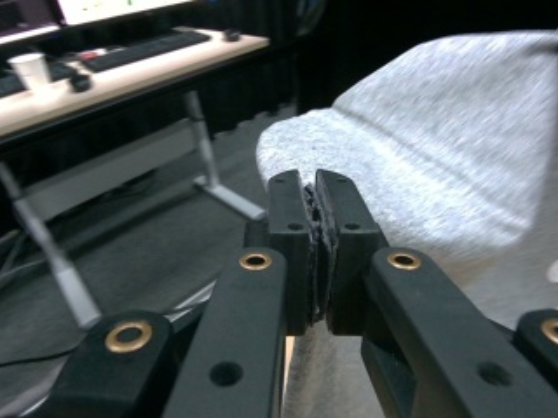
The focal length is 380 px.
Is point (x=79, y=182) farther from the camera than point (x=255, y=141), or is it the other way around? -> Point (x=255, y=141).
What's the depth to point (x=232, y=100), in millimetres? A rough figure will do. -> 2310 mm.
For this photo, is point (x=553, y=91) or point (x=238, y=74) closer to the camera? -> Point (x=553, y=91).
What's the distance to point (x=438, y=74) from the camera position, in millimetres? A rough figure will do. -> 188 mm.
